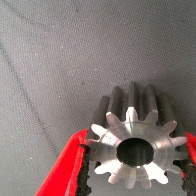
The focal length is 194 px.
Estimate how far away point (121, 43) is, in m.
0.088
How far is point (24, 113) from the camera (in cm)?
11.0
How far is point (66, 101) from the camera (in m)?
0.104
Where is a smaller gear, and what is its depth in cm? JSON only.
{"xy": [134, 148], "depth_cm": 8.1}
